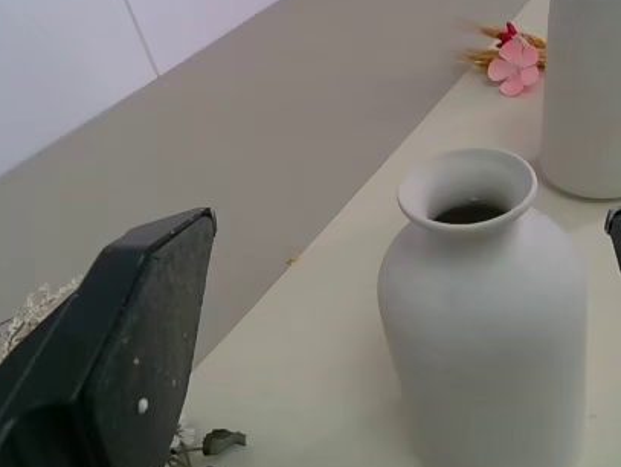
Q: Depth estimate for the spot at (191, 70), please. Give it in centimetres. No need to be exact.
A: Estimated at 77 cm.
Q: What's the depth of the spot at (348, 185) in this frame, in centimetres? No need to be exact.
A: Roughly 46 cm from the viewpoint.
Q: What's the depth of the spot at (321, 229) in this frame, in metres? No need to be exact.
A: That's 0.43 m.
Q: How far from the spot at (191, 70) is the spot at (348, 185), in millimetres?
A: Estimated: 392 mm.
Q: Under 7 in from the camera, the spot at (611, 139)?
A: No.
